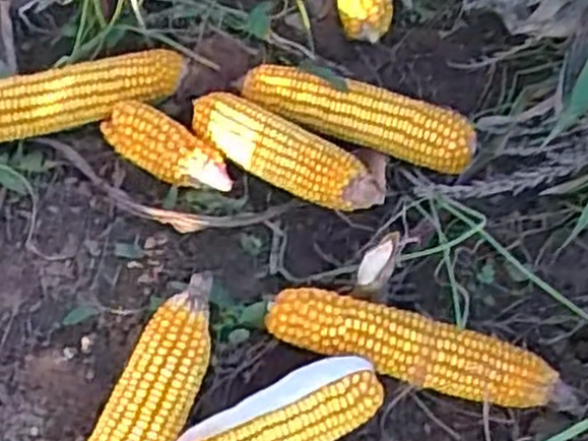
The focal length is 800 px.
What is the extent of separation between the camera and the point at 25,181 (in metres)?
0.65

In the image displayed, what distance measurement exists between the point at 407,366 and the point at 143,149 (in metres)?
0.27

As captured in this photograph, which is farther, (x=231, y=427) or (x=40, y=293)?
(x=40, y=293)

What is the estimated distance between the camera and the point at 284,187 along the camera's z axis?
0.65 meters

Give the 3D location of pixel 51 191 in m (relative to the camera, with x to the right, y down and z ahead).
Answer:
(-0.198, -0.024, 0.655)

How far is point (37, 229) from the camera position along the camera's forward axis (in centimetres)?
64.4

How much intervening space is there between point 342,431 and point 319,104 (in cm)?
26.9

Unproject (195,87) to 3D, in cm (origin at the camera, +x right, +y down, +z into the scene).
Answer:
(-8.4, -11.3, 68.2)

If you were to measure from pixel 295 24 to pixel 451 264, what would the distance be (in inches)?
10.75

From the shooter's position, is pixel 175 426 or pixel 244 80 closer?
pixel 175 426

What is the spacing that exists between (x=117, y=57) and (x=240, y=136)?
134 mm

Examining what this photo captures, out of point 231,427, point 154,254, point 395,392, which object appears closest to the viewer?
point 231,427

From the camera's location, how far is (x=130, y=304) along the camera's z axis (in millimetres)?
613

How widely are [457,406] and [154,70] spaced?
0.37 meters

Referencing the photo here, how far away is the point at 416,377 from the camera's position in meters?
0.57

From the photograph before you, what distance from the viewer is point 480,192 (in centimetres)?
62.2

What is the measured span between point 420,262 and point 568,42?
24.4 centimetres

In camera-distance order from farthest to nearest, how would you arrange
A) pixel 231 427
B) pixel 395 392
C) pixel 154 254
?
1. pixel 154 254
2. pixel 395 392
3. pixel 231 427

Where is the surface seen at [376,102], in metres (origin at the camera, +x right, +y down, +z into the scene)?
(0.068, -0.098, 0.660)

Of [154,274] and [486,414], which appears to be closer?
[486,414]

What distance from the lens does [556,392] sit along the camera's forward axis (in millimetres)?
575

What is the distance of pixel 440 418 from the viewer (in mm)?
583

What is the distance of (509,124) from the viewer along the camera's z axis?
2.187 ft
